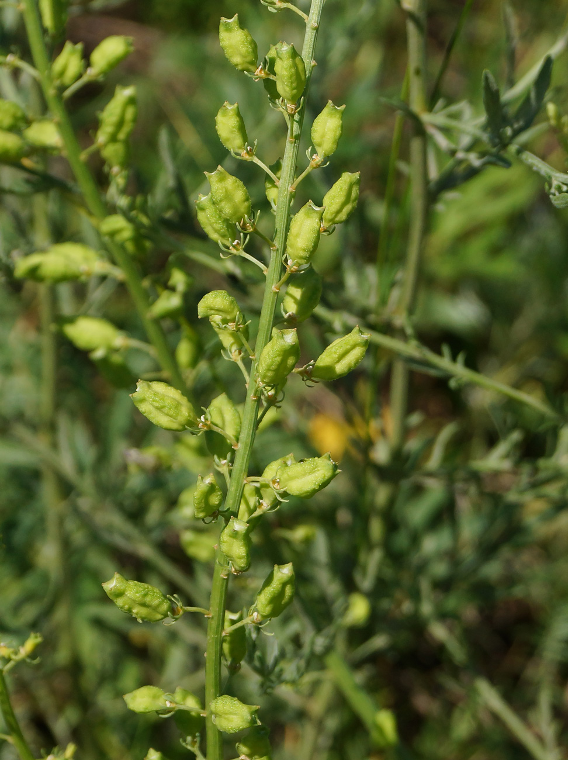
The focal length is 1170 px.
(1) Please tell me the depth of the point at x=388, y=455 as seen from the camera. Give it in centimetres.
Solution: About 25.0 cm.
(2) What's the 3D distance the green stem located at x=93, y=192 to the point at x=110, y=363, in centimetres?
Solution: About 3.2 cm.
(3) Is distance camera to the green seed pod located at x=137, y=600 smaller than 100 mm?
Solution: No.
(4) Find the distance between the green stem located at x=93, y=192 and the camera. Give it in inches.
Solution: About 7.8 in.
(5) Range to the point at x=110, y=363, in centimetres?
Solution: About 21.3 cm.
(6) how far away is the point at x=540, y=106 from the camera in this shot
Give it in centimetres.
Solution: About 19.2 cm.
